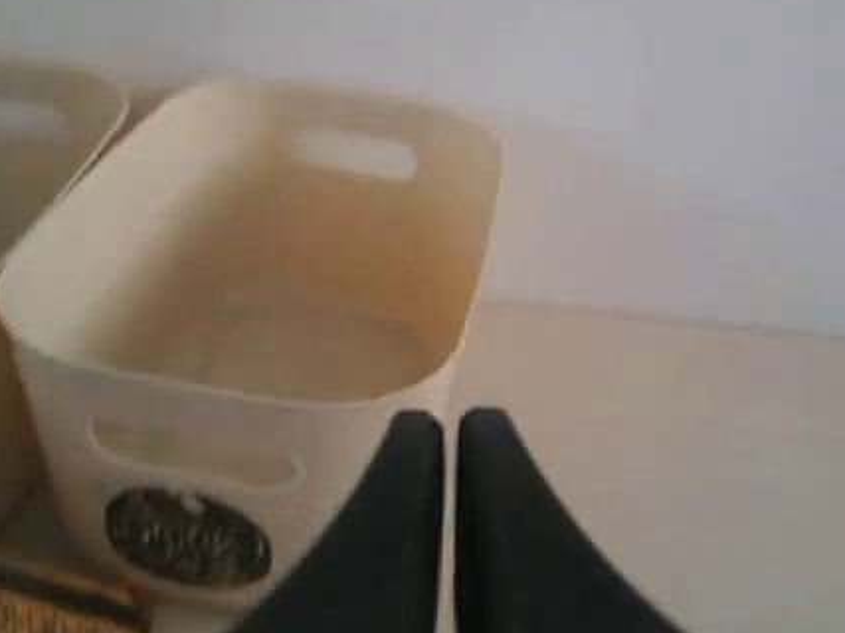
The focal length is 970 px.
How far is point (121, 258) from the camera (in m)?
0.464
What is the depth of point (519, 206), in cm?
58.1
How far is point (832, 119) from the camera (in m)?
0.539
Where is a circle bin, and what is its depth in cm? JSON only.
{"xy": [258, 297], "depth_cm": 59.9}
